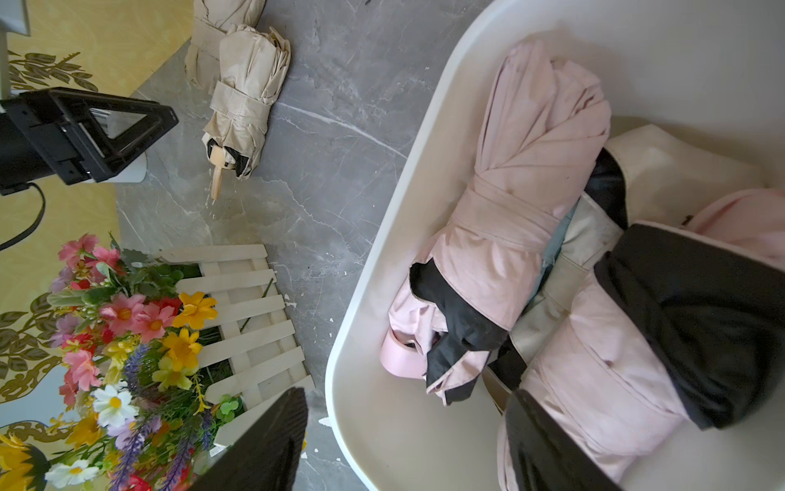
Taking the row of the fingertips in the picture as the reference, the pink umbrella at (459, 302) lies above it.
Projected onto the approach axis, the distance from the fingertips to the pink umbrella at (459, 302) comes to 0.053 m.
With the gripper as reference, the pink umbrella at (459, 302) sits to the right.
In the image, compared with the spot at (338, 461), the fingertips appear higher.
